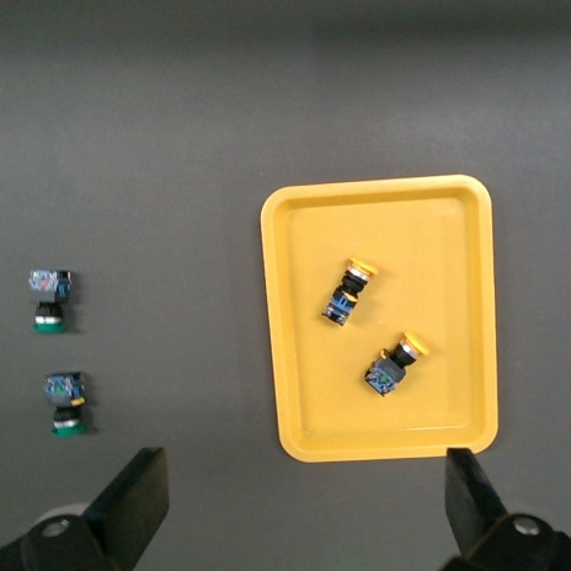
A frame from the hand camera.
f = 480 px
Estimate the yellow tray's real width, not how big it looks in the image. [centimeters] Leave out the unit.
26.4
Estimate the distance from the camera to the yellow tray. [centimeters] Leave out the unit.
57.6
